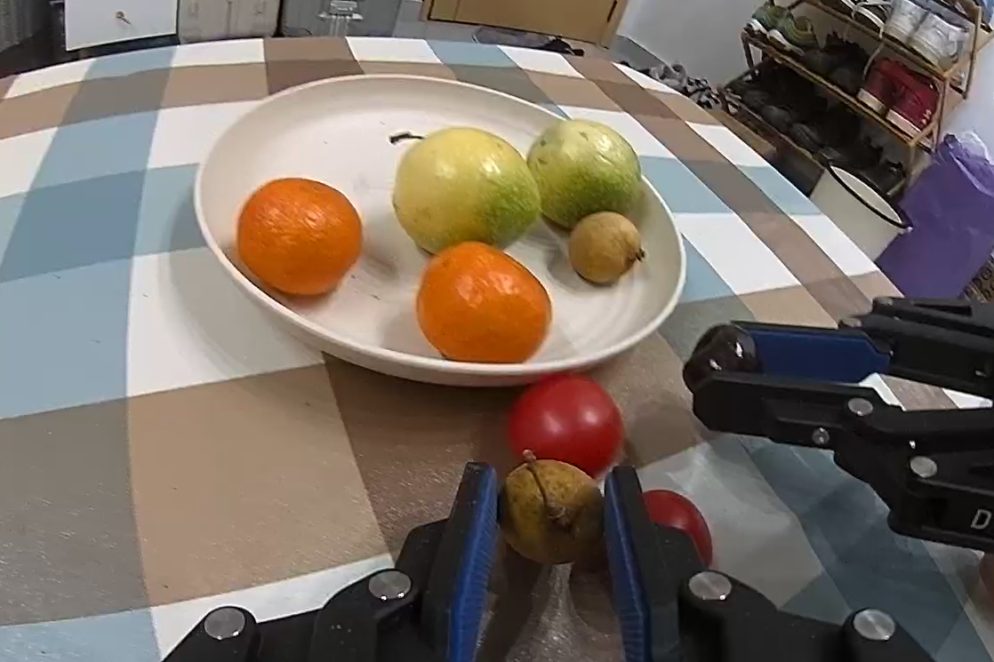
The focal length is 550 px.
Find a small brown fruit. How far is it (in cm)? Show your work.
Location: (605, 247)
Edge pixels: (577, 274), (631, 220)
Apparent size = sqrt((631 - 577)^2 + (274 - 220)^2) = 76 px
Real size: about 3.1 cm
Depth = focal length * real size / apparent size = 550 * 3.1 / 76 = 22.4 cm
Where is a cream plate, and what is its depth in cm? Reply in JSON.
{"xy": [281, 134], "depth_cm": 21.2}
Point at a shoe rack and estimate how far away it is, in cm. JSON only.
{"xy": [868, 32], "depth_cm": 111.5}
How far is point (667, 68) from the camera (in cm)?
176.7
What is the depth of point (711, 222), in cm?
31.2
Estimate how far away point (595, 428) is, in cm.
14.6
